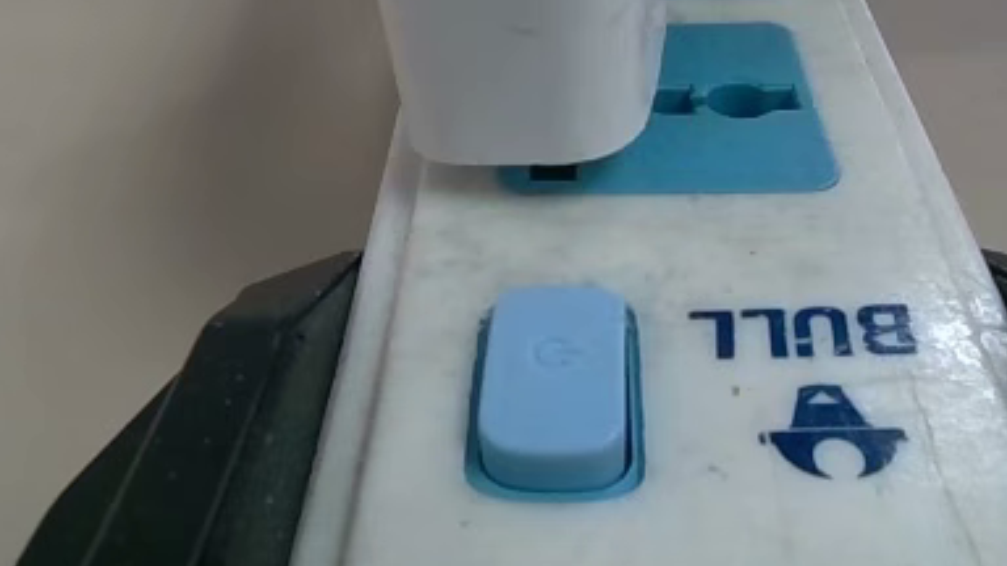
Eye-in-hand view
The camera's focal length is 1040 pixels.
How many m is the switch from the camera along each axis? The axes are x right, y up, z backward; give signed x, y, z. -0.001, -0.013, -0.075
